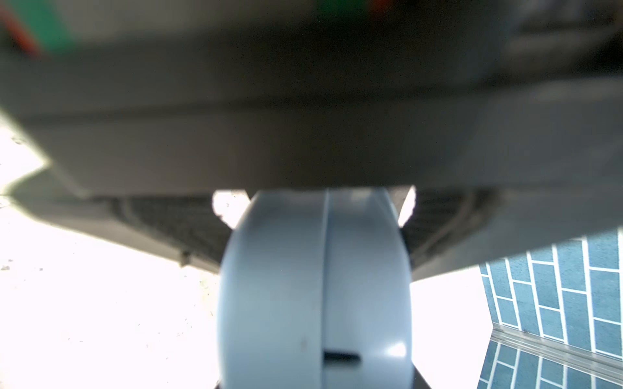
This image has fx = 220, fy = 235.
Q: Could you check if point column 125, row 270 is closer to the camera than 30 cm? True or false?
A: True.
Q: Of the two, point column 61, row 288 and point column 196, row 324, which one is farther back?
A: Point column 196, row 324.
Q: Say whether point column 521, row 313 is located less than 40 cm from the camera that shot this. True or false?
A: False.
Q: distance from camera to point column 128, row 12? Roughly is fine.
A: Approximately 3 cm.
Q: How far off is point column 131, row 331 from whoever took this picture? Roughly is fine.
A: Approximately 13 cm.
Q: Estimate the distance from the camera to point column 172, row 314. Roughly is fine.
A: Approximately 15 cm.
Q: How long would a straight line from point column 61, row 288 to point column 125, row 270 be? Roughly is fine.
A: Approximately 3 cm.
